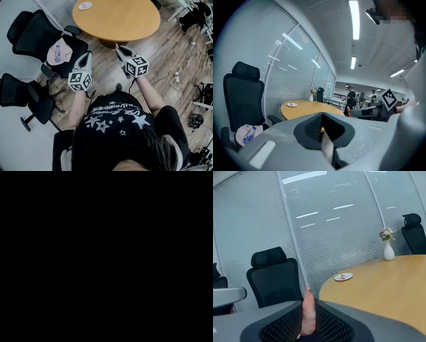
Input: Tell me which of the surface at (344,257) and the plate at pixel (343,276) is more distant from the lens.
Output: surface at (344,257)
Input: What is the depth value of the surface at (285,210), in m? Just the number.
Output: 0.996
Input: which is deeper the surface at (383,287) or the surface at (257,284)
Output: surface at (257,284)
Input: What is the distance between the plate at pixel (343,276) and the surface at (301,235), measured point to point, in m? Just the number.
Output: 0.604
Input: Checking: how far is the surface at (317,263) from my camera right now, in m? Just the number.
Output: 1.088
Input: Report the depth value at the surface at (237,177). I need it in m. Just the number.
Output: 0.882
